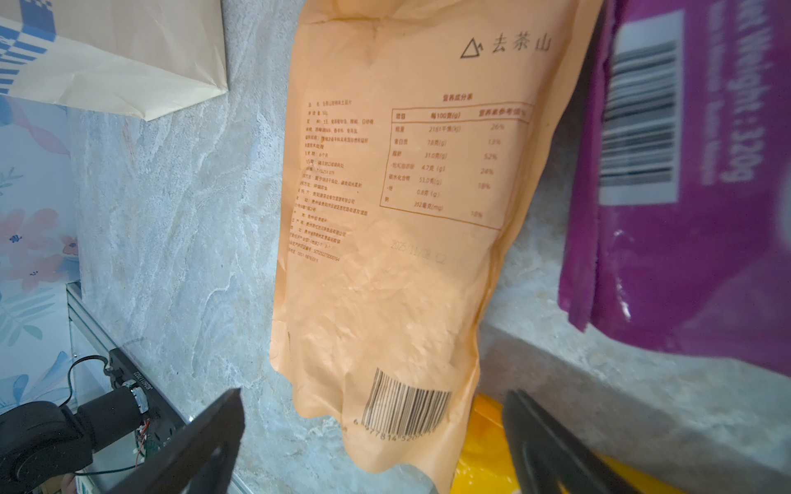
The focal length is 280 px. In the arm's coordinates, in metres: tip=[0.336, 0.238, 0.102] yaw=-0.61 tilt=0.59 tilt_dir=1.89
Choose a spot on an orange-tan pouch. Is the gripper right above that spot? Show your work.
Orange-tan pouch: pixel (398, 257)
Going straight down, the gripper lands at: (423, 349)
Error right in the image ≈ -0.019 m
Error up in the image ≈ 0.039 m
Image right, in the arm's axes = (cos(yaw), sin(yaw)) = (cos(-0.61), sin(-0.61)) = (0.820, -0.573)
Image up, in the arm's axes = (-sin(yaw), cos(yaw)) = (0.573, 0.820)
Move = error right * image right + error up * image up = -0.019 * (0.820, -0.573) + 0.039 * (0.573, 0.820) = (0.007, 0.043) m
Target = tip + move = (0.336, 0.238) + (0.007, 0.043) = (0.343, 0.281) m
Distance to move = sqrt(0.007^2 + 0.043^2) = 0.044 m
Lined up (within 0.02 m)? 0.044 >= 0.02, so no
